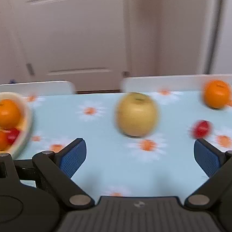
What's the grasp width for the yellow pear at (137, 114) (meters)? -> 0.07
the depth at the table at (95, 130) (meters)? -> 0.35
What is the distance between the camera and the small red fruit at (202, 129) (meters)? -> 0.32
